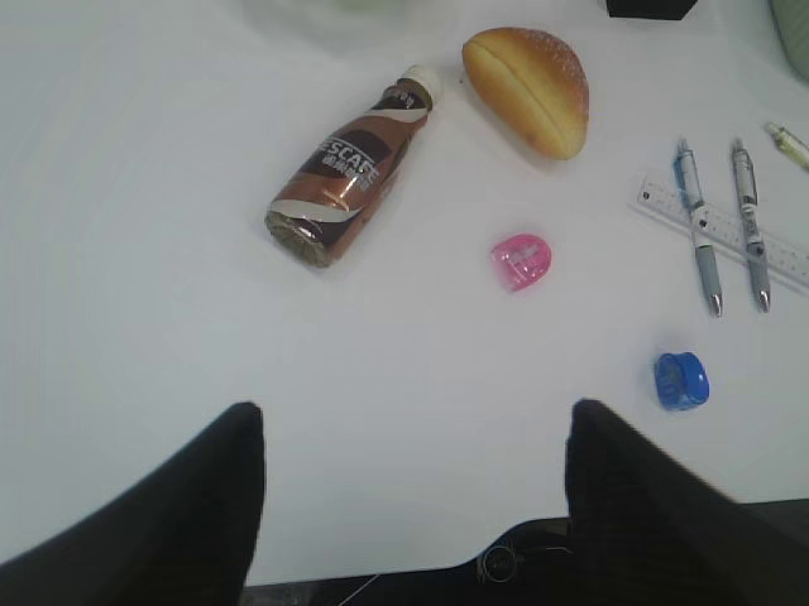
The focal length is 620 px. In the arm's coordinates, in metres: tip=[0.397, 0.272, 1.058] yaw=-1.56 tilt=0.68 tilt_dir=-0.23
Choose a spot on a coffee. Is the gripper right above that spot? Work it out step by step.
Coffee: pixel (352, 171)
Where the gripper would land: (323, 459)
Gap right in the picture ≈ 0.007 m
Gap up in the picture ≈ 0.179 m
Picture right, in the arm's axes = (cos(yaw), sin(yaw)) = (cos(-1.56), sin(-1.56)) = (0.011, -1.000)
Picture up, in the arm's axes = (-sin(yaw), cos(yaw)) = (1.000, 0.011)
Move = gap right × picture right + gap up × picture up = 0.007 × (0.011, -1.000) + 0.179 × (1.000, 0.011) = (0.179, -0.005) m
New position = tip + move = (0.397, 0.272) + (0.179, -0.005) = (0.576, 0.267) m
Distance to move = √(0.179² + (-0.005)²) = 0.179 m
Lined up (within 0.02 m)? 0.179 ≥ 0.02, so no
